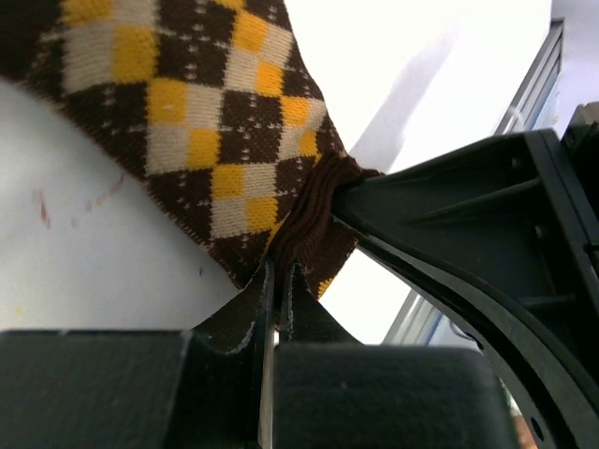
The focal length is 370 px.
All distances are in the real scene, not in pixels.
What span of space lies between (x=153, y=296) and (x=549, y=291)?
12.5 cm

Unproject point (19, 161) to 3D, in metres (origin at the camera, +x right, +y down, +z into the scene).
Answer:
(-0.066, -0.015, 0.085)

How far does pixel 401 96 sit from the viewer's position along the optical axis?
208 millimetres

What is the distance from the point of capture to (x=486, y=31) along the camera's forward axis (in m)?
0.280

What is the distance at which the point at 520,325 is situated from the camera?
10.6cm

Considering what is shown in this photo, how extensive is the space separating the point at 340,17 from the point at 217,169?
9.2 cm

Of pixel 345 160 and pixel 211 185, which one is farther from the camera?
pixel 345 160

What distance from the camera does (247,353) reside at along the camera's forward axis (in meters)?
0.064

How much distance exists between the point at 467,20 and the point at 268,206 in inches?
8.60

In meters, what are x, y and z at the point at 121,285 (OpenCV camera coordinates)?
(-0.054, 0.018, 0.111)

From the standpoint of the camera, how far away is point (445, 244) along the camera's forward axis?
131 millimetres

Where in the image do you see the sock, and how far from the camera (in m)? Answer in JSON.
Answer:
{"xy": [201, 140], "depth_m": 0.113}

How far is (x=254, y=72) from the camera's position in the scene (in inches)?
4.76

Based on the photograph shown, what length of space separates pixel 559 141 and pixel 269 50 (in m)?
0.105

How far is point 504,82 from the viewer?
0.342 m

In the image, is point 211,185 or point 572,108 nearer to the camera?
point 211,185

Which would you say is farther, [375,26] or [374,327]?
[374,327]

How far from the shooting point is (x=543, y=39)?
41.3 cm
